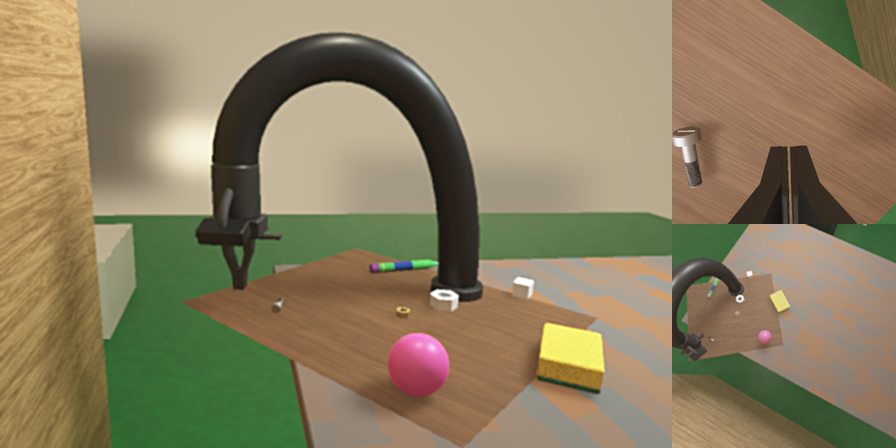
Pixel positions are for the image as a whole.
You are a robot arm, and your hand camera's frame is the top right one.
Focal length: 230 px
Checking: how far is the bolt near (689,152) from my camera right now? About 13.1 cm
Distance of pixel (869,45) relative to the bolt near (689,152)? About 82.1 cm
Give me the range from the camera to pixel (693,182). About 13.8 cm
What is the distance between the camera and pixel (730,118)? About 13.6 cm
